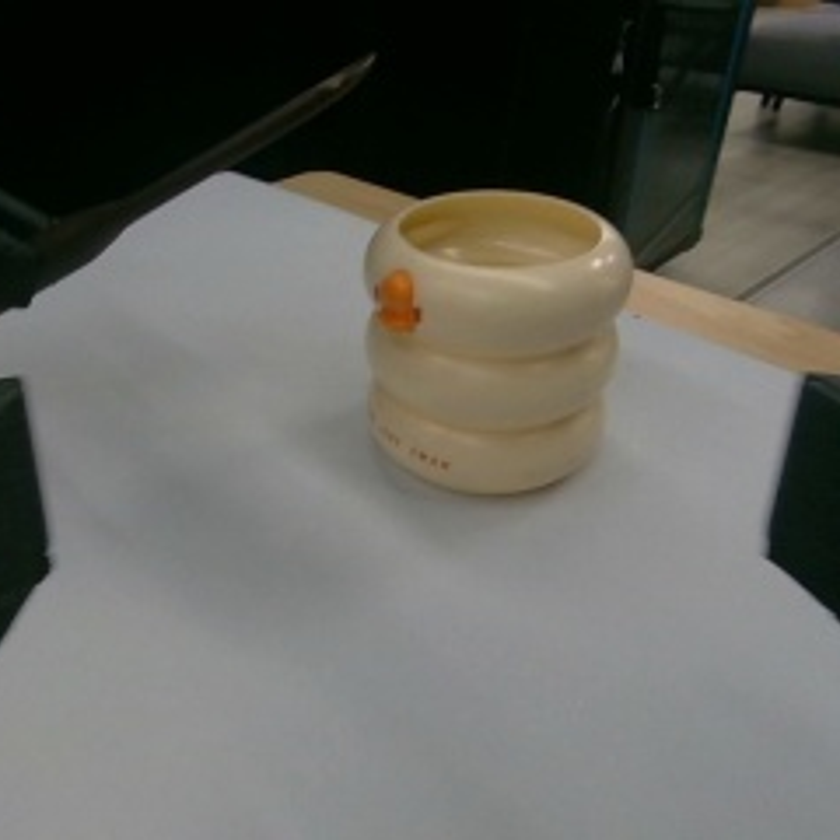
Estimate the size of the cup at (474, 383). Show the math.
True size ≈ 12.7 cm
Endpoints: (453, 486), (515, 195)
Size in the image = √((515 − 453)² + (486 − 195)²) = 298 px
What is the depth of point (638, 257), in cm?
183.1
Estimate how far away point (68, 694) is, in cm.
24.4
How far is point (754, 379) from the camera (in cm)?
38.2
